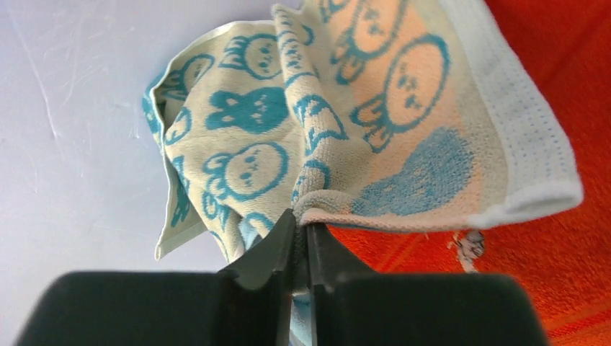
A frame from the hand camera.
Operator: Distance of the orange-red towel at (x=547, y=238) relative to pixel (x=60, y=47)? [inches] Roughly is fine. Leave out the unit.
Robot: 13
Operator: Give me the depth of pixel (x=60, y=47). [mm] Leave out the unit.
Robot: 235
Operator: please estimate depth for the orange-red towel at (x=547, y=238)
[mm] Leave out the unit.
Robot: 124
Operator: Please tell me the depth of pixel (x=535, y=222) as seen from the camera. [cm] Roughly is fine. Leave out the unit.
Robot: 13
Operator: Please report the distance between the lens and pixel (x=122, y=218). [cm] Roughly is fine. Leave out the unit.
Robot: 34
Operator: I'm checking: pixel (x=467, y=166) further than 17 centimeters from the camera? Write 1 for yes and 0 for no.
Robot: 0
